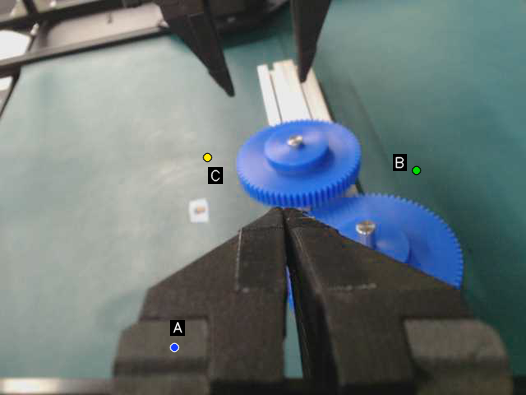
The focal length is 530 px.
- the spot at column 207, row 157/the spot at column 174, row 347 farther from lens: spot at column 207, row 157
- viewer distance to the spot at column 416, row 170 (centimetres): 50
